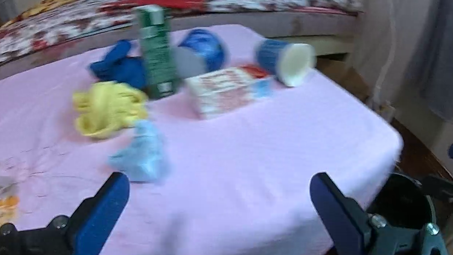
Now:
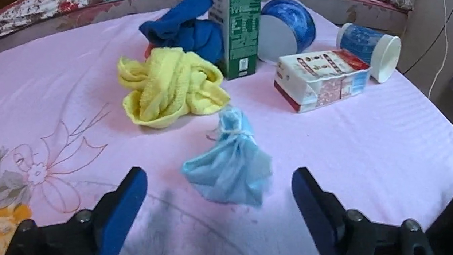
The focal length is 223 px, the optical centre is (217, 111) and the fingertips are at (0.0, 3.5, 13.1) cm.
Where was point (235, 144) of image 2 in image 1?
[139, 144]
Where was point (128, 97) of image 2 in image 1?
[78, 119]
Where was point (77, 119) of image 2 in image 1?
[50, 136]
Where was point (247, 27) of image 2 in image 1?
[162, 59]
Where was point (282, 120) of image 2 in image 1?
[190, 127]
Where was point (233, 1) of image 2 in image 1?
[147, 42]
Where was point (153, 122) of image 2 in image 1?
[95, 134]
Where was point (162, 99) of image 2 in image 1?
[99, 118]
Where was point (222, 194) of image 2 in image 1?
[131, 176]
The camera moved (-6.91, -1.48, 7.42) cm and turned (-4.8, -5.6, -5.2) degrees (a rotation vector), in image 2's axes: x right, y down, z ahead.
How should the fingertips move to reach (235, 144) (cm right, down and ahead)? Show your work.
Same point in image 1: (139, 144)
Lens distortion: too large to triangulate
Depth by eye: about 14.3 cm
Right of the camera = (x - centre x) * depth / focal length = (235 - 217) * 14.3 / 223 = 1.2 cm
Down from the camera = (y - centre y) * depth / focal length = (144 - 111) * 14.3 / 223 = 2.1 cm
From the fingertips = (right, down, depth) - fingertips = (1.2, 2.1, 14.3) - (0.0, 3.5, 13.1) = (1.2, -1.4, 1.2) cm
Is that point where the fingertips would close? no
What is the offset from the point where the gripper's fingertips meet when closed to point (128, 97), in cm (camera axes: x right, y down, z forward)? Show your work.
Same point in image 1: (78, 119)
Lens distortion: too large to triangulate
Depth by eye: about 17.3 cm
Right of the camera: about -7.4 cm
Down from the camera: about -1.1 cm
From the fingertips = (right, down, depth) - fingertips = (-7.4, -1.1, 17.3) - (0.0, 3.5, 13.1) = (-7.4, -4.6, 4.2) cm
Is that point where the fingertips would close? no
